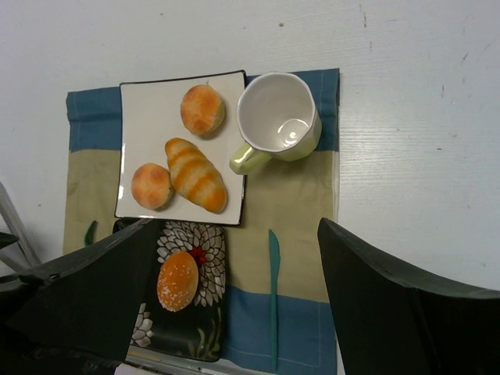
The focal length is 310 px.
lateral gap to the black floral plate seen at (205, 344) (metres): 0.057 left
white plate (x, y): (149, 117)
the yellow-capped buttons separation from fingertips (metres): not in view
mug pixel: (277, 117)
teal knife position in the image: (273, 290)
